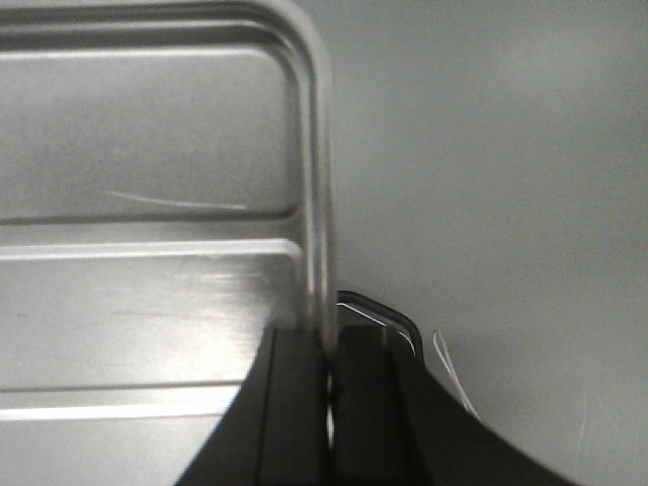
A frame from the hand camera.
the spot at pixel 355,454–the tray at 152,203 distance - 124 mm
the spot at pixel 85,266–the spot at pixel 640,108 distance - 1060 mm
the spot at pixel 159,291–the spot at pixel 183,33 distance - 91 mm
